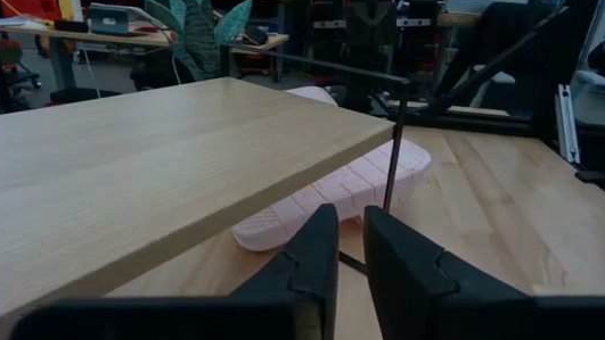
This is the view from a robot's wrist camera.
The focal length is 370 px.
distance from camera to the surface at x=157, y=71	253.9 centimeters
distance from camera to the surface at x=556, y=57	64.5 centimeters
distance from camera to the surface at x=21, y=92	297.7 centimeters
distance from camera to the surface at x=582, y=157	69.9 centimeters
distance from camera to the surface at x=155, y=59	251.6 centimeters
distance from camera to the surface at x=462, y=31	249.9 centimeters
